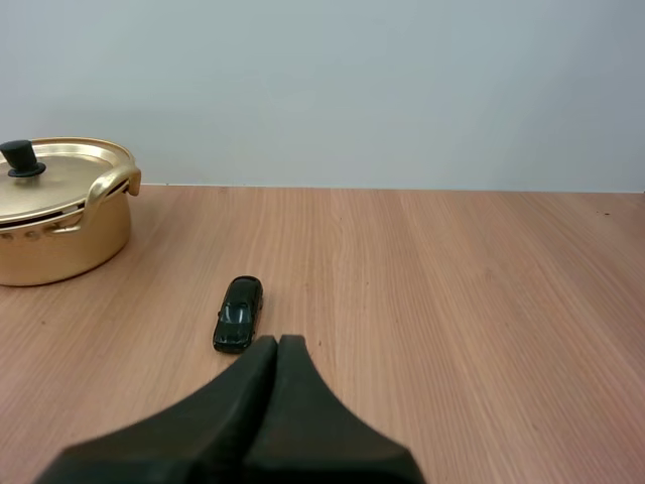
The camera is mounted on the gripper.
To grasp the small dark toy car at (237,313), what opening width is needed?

approximately 0.028 m

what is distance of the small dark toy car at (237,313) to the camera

approximately 0.279 m

